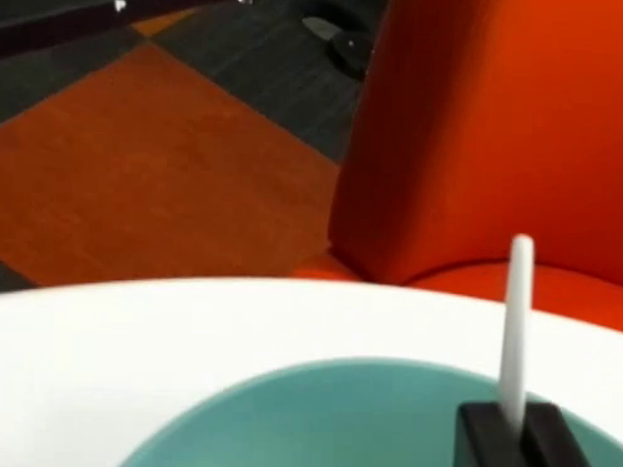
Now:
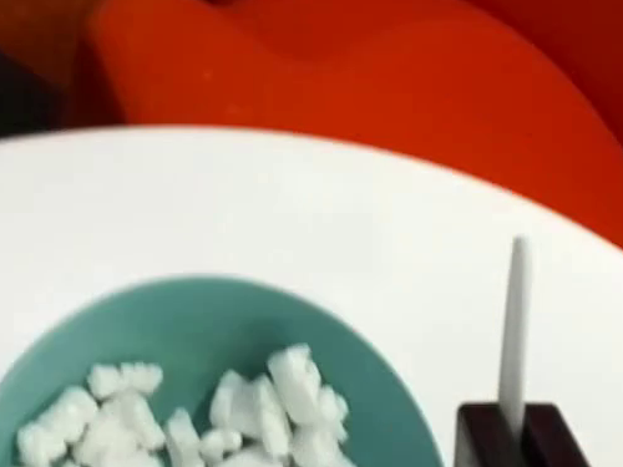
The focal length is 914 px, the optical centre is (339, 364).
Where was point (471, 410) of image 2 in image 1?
on the gripper
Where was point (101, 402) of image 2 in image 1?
out of view
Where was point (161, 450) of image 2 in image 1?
out of view
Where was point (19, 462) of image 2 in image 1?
out of view
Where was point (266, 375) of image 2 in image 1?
out of view
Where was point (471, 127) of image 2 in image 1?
out of view
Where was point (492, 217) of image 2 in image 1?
out of view
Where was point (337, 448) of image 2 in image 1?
out of view
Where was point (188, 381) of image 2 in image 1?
out of view
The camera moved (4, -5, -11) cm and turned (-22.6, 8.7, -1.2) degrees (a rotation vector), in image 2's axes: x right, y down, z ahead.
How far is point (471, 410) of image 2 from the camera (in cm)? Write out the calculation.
Match in image 1: it moves with the camera, so can't triangulate
Depth by eye ≈ 16.3 cm
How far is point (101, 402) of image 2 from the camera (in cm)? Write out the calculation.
Match in image 1: out of view, so can't triangulate
Depth by eye ≈ 34.2 cm
